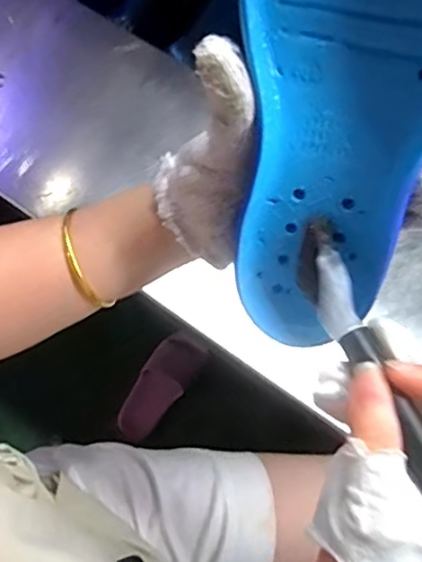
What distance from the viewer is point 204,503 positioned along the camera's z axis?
49.8cm

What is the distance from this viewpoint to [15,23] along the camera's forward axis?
68.3 centimetres

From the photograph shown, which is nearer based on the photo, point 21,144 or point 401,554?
point 401,554

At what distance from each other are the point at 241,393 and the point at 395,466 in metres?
0.963

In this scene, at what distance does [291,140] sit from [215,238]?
0.236 ft

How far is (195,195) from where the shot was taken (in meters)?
0.301

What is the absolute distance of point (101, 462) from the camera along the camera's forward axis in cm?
51.2

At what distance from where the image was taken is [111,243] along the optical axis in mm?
339

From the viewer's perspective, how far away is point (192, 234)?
319 millimetres

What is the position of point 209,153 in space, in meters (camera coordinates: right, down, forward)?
(-0.001, -0.061, 0.285)

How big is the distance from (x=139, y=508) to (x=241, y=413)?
2.358ft

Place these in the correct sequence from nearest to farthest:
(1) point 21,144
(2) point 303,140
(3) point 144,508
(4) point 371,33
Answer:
(4) point 371,33, (2) point 303,140, (3) point 144,508, (1) point 21,144

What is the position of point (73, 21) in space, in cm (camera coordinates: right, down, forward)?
(-16.1, -30.4, 68.8)

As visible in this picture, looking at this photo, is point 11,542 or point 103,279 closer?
point 11,542

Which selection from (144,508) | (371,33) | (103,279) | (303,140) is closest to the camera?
(371,33)

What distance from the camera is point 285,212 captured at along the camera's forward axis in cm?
29.1

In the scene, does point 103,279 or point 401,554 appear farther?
point 103,279

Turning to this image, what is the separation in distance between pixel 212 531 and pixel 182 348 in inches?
30.38

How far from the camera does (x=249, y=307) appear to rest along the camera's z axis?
0.307 m

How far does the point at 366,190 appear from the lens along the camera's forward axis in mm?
274

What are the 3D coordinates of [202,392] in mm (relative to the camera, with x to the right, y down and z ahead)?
(-19, 224, 1232)

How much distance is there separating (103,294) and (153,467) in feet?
0.721

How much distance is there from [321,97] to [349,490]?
0.532 ft
